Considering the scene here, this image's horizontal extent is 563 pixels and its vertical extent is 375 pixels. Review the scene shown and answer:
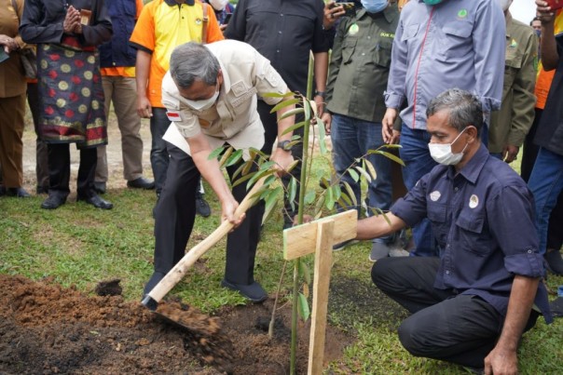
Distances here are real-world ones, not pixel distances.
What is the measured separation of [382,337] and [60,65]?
330 centimetres

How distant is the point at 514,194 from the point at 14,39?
414cm

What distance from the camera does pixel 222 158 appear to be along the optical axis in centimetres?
302

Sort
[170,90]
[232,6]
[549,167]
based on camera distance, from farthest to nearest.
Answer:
1. [232,6]
2. [549,167]
3. [170,90]

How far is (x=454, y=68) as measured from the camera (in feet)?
12.6

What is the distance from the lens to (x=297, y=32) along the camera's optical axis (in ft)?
15.3

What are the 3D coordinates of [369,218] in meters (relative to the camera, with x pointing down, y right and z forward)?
(0.17, 0.49, 3.42)

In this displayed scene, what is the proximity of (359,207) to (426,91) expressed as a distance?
1680mm

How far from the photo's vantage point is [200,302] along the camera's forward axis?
3709 millimetres

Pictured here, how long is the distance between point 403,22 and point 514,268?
1.96 metres

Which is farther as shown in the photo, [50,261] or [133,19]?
[133,19]

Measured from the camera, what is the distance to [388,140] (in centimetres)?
434

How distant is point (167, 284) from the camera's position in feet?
10.2

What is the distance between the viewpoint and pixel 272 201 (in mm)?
2676

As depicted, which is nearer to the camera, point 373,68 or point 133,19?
point 373,68

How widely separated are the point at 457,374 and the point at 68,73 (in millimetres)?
3678

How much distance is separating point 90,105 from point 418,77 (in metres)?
2.69

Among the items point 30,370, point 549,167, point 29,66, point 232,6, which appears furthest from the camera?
point 232,6

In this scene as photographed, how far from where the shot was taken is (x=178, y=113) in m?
3.34

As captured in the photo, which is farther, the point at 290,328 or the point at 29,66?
the point at 29,66

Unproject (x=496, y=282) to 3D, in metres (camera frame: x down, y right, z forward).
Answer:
(0.47, 1.06, 3.05)

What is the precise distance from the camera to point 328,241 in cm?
252

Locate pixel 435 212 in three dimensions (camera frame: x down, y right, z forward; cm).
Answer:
(14, 83, 334)
